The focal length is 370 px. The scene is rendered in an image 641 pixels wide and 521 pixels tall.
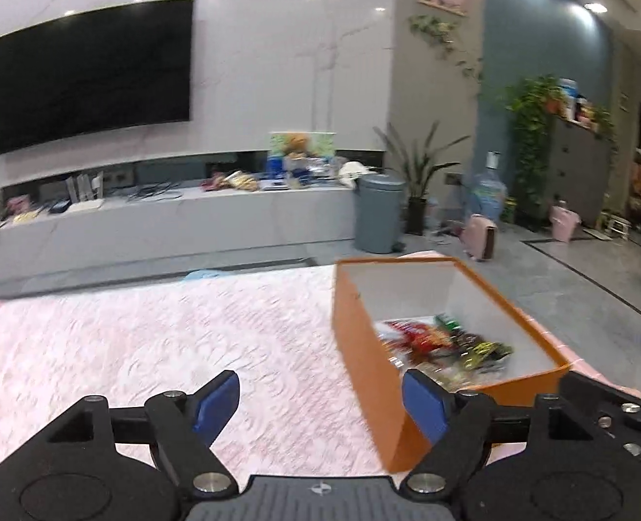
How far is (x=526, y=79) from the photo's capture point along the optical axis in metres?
2.365

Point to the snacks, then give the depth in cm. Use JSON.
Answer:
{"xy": [446, 346], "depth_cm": 48.0}

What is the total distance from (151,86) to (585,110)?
3.507 m

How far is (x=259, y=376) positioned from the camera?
0.465 m

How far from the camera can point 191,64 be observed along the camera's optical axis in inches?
66.62

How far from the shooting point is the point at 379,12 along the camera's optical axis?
1899 millimetres

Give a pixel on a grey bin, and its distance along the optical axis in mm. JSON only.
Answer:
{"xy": [379, 212], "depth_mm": 1916}

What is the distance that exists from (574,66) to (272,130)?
2.937m

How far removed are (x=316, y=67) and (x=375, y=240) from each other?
1.074 m

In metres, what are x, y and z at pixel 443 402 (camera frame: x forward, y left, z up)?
(0.099, -0.037, -0.042)

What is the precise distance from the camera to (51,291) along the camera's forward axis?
1.464m

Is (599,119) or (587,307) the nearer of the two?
(587,307)

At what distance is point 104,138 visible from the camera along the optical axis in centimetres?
167.4

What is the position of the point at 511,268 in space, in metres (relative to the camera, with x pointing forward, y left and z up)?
(1.936, -1.114, -0.029)

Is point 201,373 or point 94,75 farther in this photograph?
point 94,75

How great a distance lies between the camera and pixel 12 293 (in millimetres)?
1412

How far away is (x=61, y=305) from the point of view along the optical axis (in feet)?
1.928

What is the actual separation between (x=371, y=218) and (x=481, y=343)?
152.6 cm

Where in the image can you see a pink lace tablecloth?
(147, 335)

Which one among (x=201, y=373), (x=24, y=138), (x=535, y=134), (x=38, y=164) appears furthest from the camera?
(x=535, y=134)
